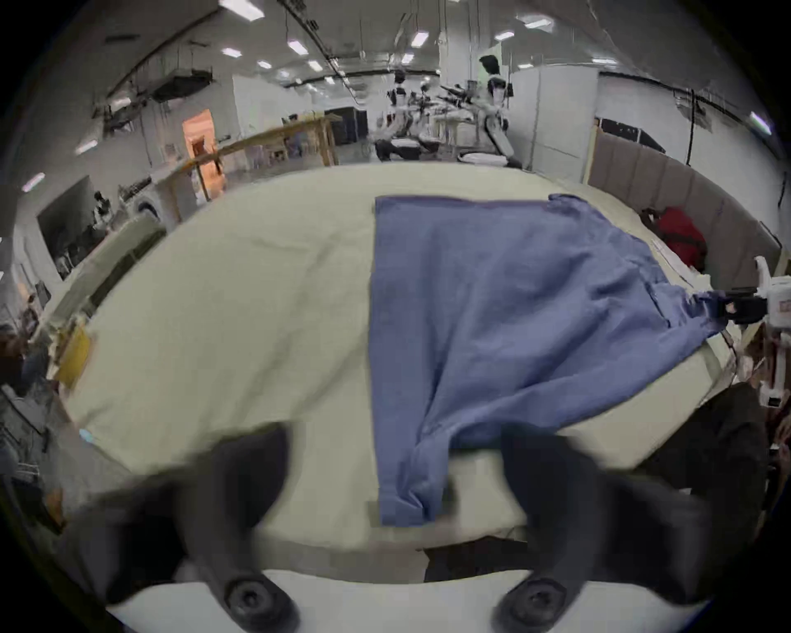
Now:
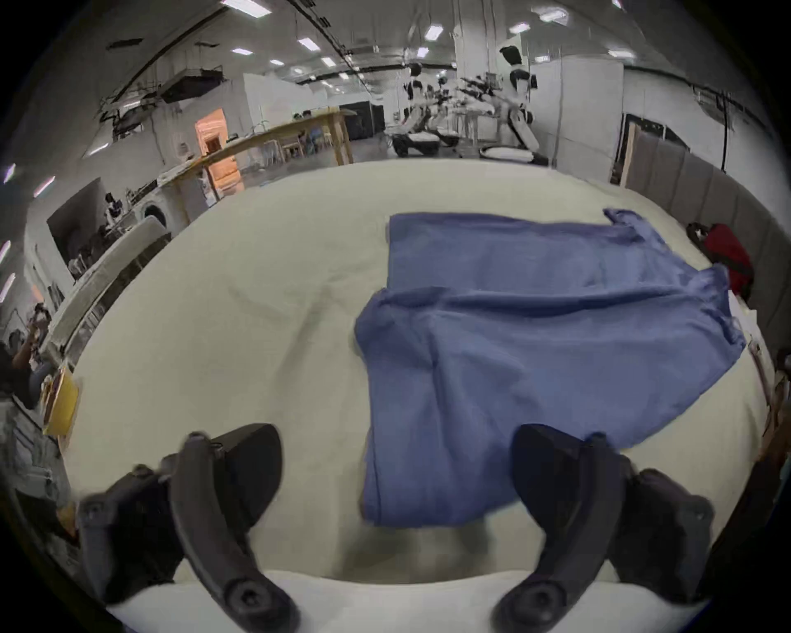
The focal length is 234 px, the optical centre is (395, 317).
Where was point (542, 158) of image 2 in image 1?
[516, 163]
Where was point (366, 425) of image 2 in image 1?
[364, 283]
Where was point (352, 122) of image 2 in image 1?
[337, 127]
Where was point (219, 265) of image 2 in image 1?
[242, 232]
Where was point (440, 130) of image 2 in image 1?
[421, 136]
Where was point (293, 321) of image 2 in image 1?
[314, 250]
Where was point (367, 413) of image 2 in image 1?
[364, 279]
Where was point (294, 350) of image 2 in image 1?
[317, 261]
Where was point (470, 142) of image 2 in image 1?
[450, 148]
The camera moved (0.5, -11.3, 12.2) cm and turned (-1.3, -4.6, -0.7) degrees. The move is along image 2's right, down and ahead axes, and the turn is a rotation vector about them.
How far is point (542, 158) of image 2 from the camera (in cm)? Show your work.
Same point in image 1: (516, 163)
Lens distortion: too large to triangulate
Depth ≈ 168.7 cm
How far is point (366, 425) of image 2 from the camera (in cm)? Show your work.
Same point in image 1: (364, 283)
Lens distortion: small
With the camera's turn undone = (364, 283) rotated by (1.3, 4.6, 0.7) degrees = (383, 278)
Parallax in y = 278 - 425 = -147 px
Pixels from centre = 278 - 317 = -39 px
Depth = (focal length * move down - pixels from centre * move ahead) / parallax = (234 * (-11.3) - (-39) * 12.2) / (-147) = (-2644.2 - (-475.8)) / (-147) = -2168.4 / (-147) = 14.8 cm
